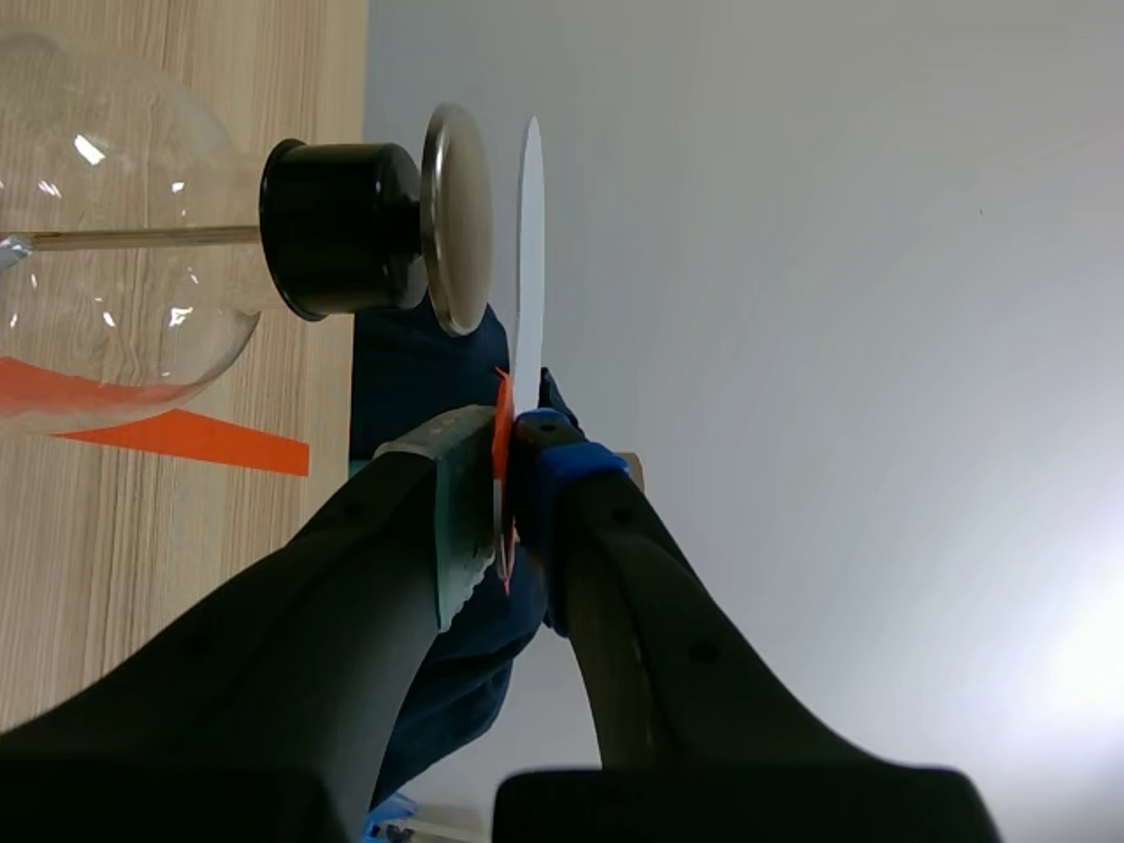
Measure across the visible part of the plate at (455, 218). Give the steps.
Actual span ~ 4.6 cm
Edge pixels: (455, 104), (455, 334)
Span in the image = 334 - 104 = 230 px
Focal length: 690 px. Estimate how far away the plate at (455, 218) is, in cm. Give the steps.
Distance = focal length * actual span / span in the image = 690 * 4.6 / 230 = 13.8 cm
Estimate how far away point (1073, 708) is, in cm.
149.2
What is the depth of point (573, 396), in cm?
108.1
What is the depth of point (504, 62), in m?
0.848
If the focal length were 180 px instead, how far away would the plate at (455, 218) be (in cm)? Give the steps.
Distance = focal length * actual span / span in the image = 180 * 4.6 / 230 = 3.6 cm
